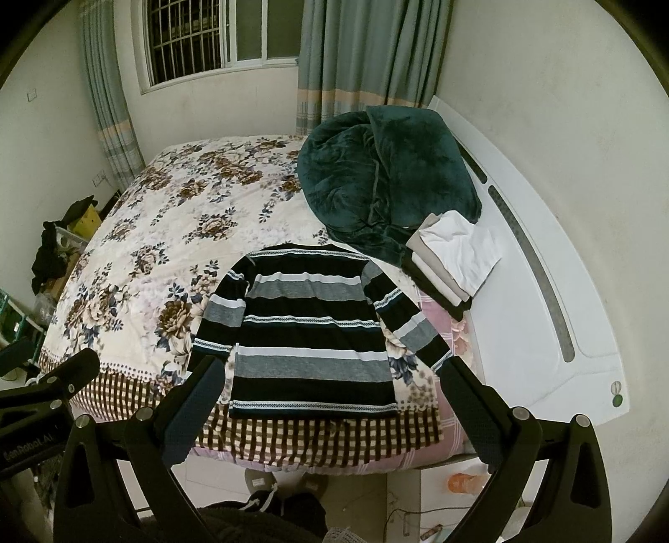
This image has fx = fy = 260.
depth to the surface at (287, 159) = 130.4 centimetres
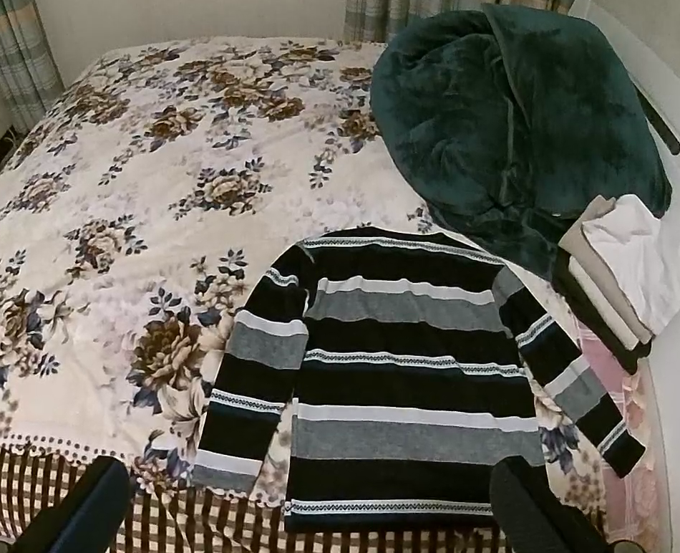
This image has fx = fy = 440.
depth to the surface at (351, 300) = 84.5 centimetres
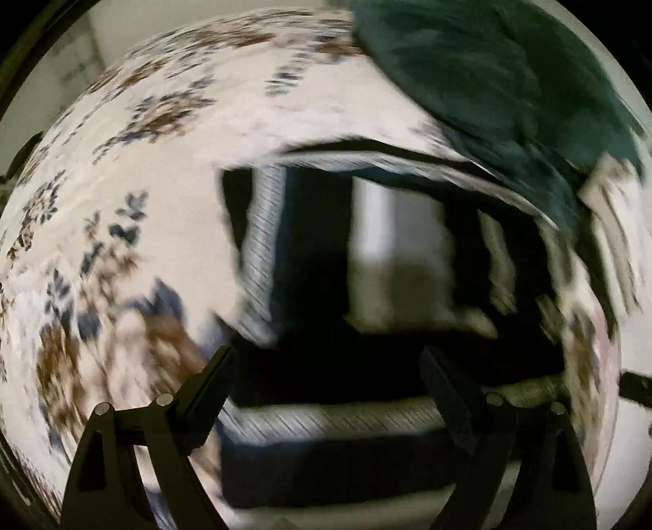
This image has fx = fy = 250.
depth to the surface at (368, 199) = 26.2 centimetres
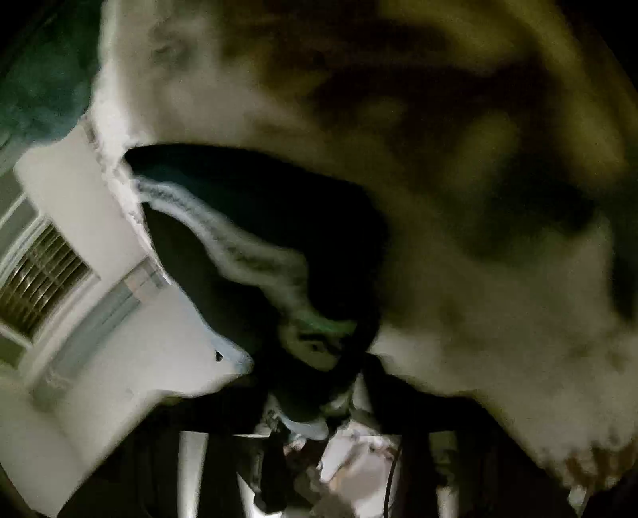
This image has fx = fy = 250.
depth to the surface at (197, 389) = 204.6 centimetres
